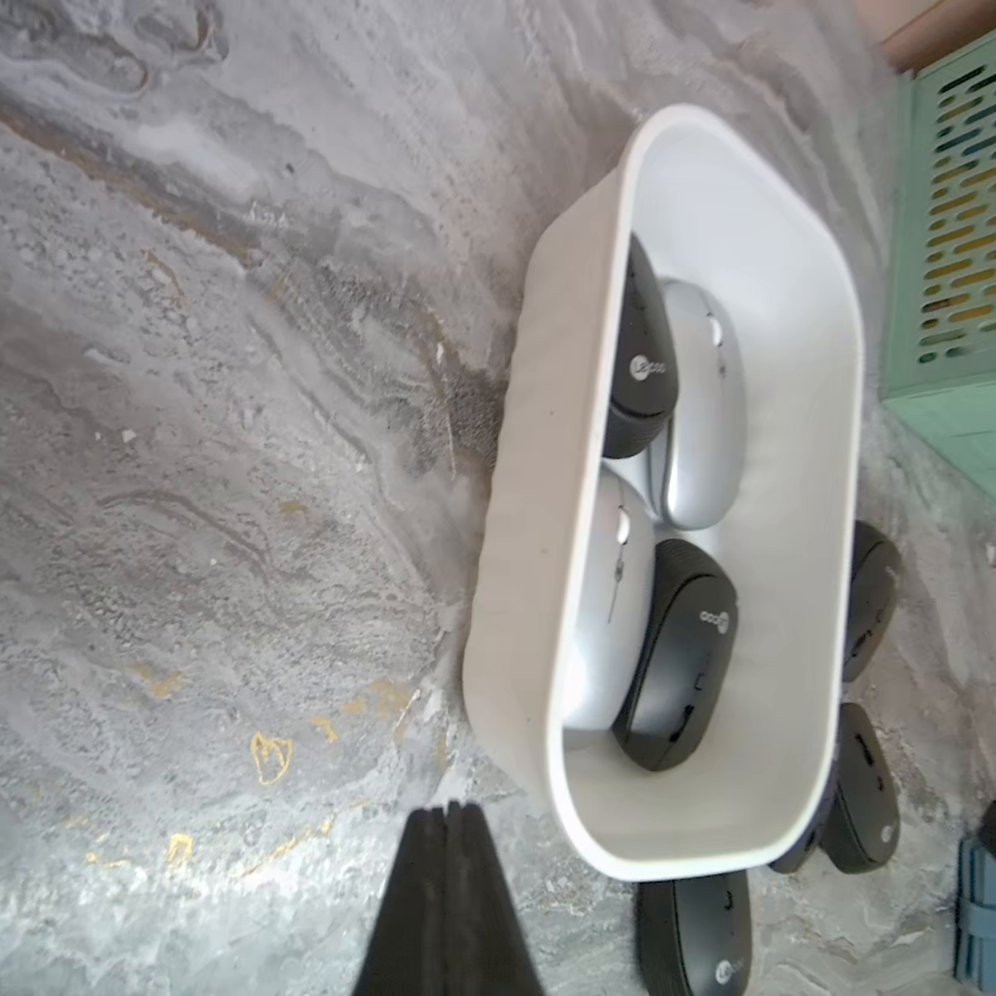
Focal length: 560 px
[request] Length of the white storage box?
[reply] approx. 23.9 cm
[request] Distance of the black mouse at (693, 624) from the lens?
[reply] approx. 23.7 cm
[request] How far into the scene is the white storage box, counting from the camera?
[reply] approx. 21.9 cm
